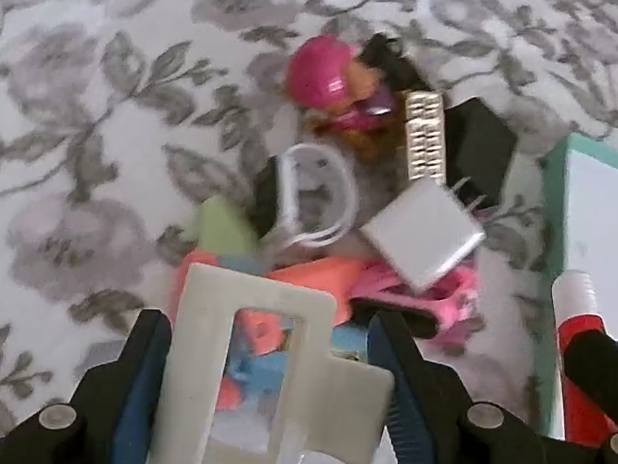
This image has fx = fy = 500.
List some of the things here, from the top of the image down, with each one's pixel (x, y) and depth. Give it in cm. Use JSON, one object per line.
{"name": "pink toy figure", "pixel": [325, 75], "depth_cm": 22.9}
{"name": "black box", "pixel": [480, 147], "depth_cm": 25.4}
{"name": "white ring", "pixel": [314, 156], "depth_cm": 26.0}
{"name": "white square box", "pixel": [426, 232], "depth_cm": 21.6}
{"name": "orange plastic toy", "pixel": [263, 331], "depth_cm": 18.9}

